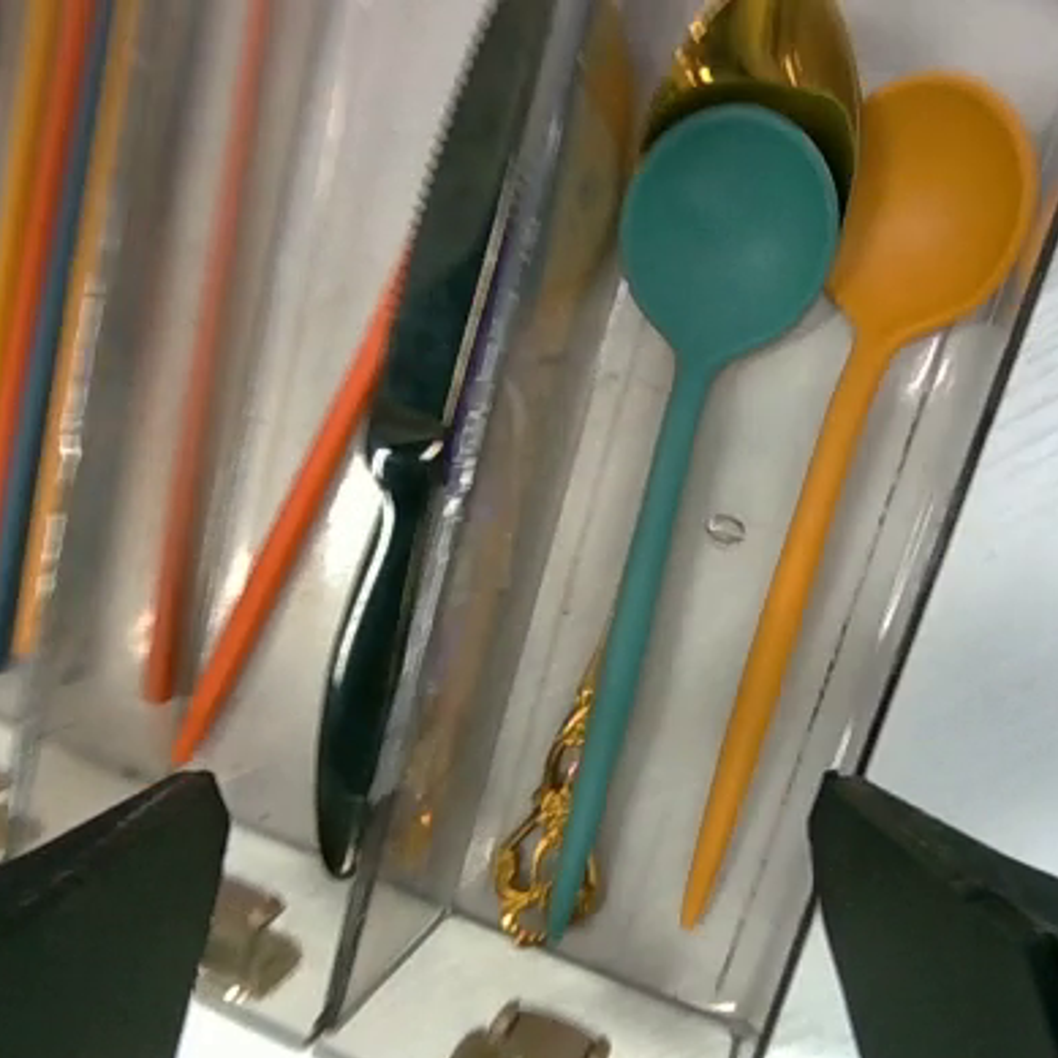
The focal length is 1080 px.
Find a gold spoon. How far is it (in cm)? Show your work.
Position in the image: (738, 55)
Opposite edges: (672, 59), (860, 105)
Size in pixels = √((860 − 672)² + (105 − 59)²) = 194 px
Actual size ≈ 3.4 cm
Depth = focal length × actual size / size in pixels = 1080 × 3.4 / 194 = 18.9 cm
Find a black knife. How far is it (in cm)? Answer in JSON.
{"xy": [390, 548], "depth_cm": 24.3}
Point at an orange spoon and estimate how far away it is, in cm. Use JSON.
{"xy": [934, 213], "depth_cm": 18.9}
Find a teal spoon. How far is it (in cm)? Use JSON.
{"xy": [697, 379], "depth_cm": 21.2}
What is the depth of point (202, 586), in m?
0.26
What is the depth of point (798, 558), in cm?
21.4
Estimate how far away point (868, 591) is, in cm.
21.8
